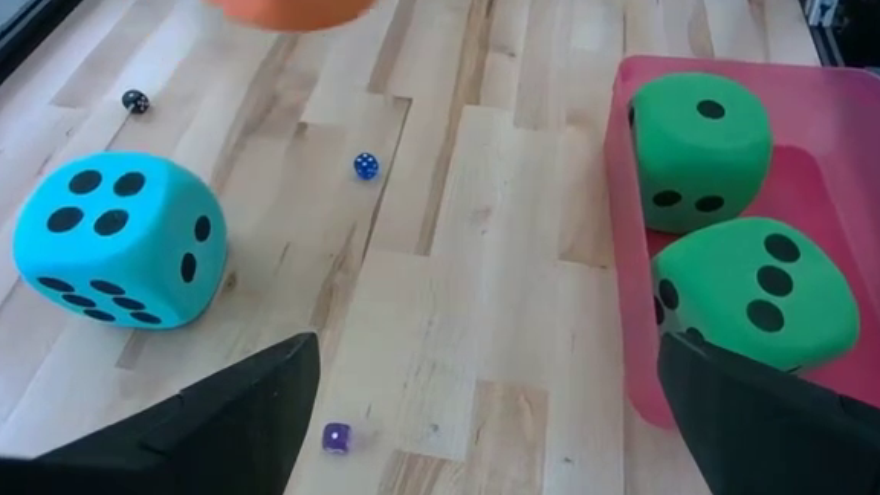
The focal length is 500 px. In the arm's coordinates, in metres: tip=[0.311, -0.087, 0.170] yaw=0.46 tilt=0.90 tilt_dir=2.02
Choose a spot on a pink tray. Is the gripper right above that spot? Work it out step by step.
Pink tray: at (848, 184)
Spot straight below the gripper: (460, 478)
Offset right in the image ≈ 0.287 m
Offset up in the image ≈ 0.199 m
Image right, in the arm's axes = (cos(yaw), sin(yaw)) = (cos(0.46), sin(0.46)) = (0.896, 0.444)
Image up, in the arm's axes = (-sin(yaw), cos(yaw)) = (-0.444, 0.896)
Move = offset right × image right + offset up × image up = 0.287 × (0.896, 0.444) + 0.199 × (-0.444, 0.896) = (0.169, 0.306) m
Goal = tip + move = (0.311, -0.087) + (0.169, 0.306) = (0.480, 0.219) m
Length of the move = √(0.169² + 0.306²) = 0.350 m
Lined up (within 0.02 m)? 0.350 ≥ 0.02, so no
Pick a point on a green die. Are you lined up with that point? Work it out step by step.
Green die: at (753, 295)
Spot straight below the gripper: (460, 478)
Offset right in the image ≈ 0.137 m
Offset up in the image ≈ 0.070 m
Image right, in the arm's axes = (cos(yaw), sin(yaw)) = (cos(0.46), sin(0.46)) = (0.896, 0.444)
Image up, in the arm's axes = (-sin(yaw), cos(yaw)) = (-0.444, 0.896)
Move = offset right × image right + offset up × image up = 0.137 × (0.896, 0.444) + 0.070 × (-0.444, 0.896) = (0.092, 0.124) m
Goal = tip + move = (0.311, -0.087) + (0.092, 0.124) = (0.403, 0.037) m
Length of the move = √(0.092² + 0.124²) = 0.154 m
Lined up (within 0.02 m)? 0.154 ≥ 0.02, so no
